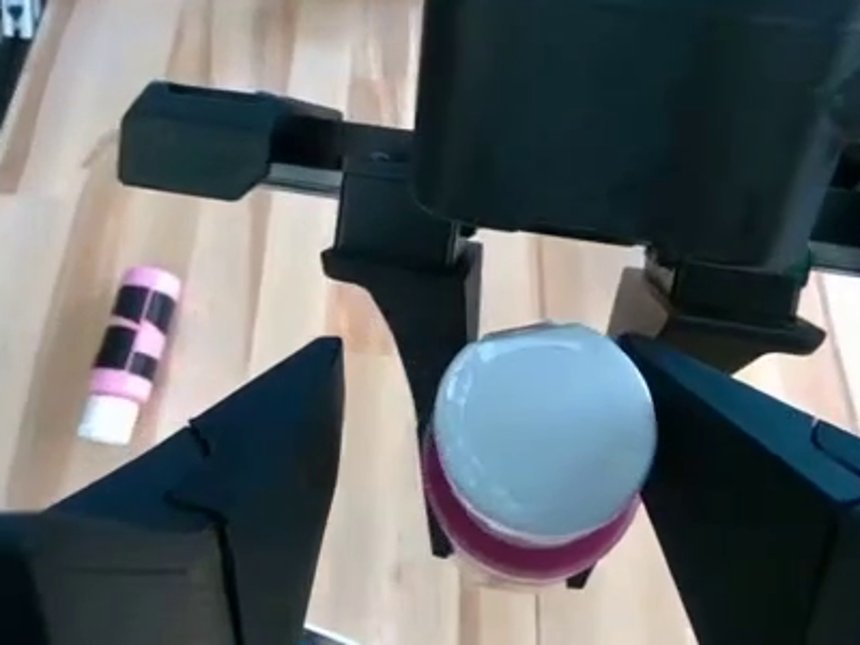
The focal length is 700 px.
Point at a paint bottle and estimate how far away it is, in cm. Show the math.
Position in the image: (147, 293)
Endpoints: (103, 442), (155, 269)
Size in pixels = √((155 − 103)² + (442 − 269)²) = 181 px
Actual size ≈ 10.0 cm
Depth = focal length × actual size ÷ size in pixels = 700 × 10.0 ÷ 181 = 38.7 cm
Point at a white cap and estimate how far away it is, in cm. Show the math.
Position in the image: (110, 411)
Endpoints: (84, 411), (133, 428)
Size in pixels = √((133 − 84)² + (428 − 411)²) = 52 px
Actual size ≈ 2.7 cm
Depth = focal length × actual size ÷ size in pixels = 700 × 2.7 ÷ 52 = 36.3 cm
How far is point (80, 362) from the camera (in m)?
0.41
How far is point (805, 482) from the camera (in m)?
0.06
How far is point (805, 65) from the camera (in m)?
0.07
